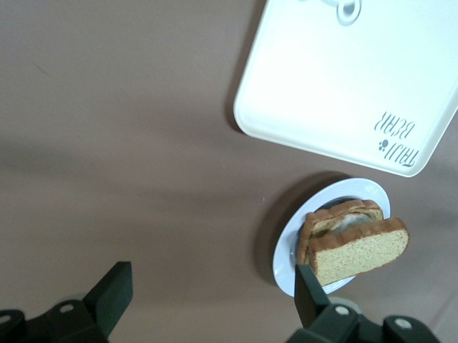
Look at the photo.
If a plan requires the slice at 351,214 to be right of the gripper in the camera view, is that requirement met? Yes
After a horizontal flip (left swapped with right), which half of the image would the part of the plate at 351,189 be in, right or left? Left
